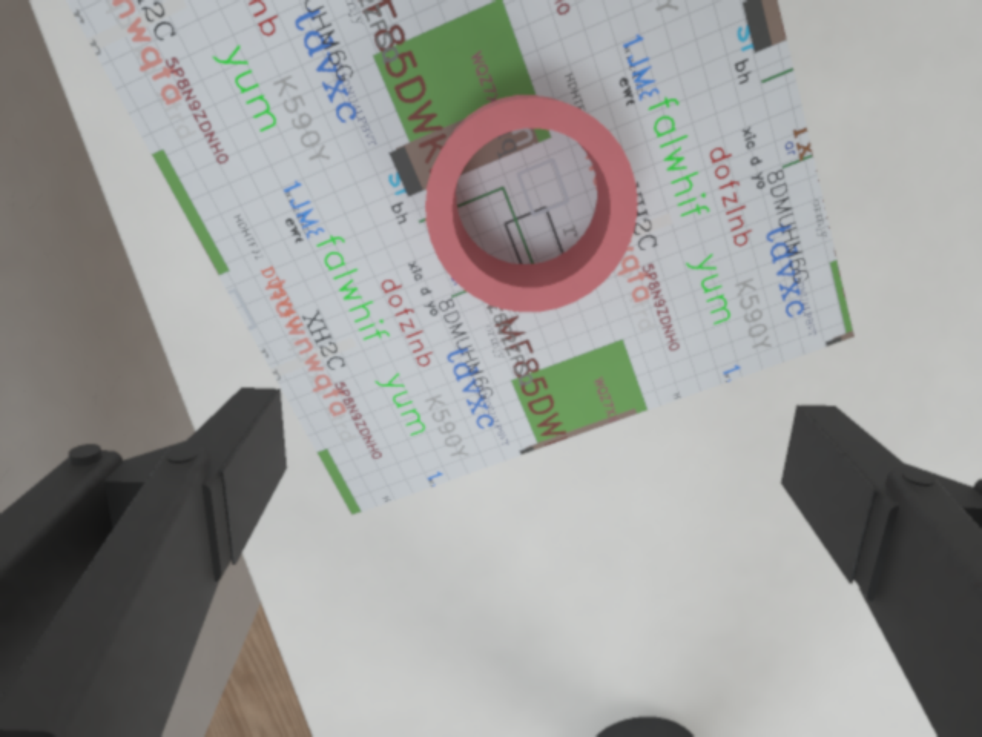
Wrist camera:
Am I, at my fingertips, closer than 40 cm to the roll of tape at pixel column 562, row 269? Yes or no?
Yes.
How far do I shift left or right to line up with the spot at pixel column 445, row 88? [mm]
Left: 35 mm.
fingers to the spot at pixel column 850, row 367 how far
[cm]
35.3 cm.
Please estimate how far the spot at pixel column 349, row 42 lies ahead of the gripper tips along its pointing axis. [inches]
10.6 in.
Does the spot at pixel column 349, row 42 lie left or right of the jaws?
Left.
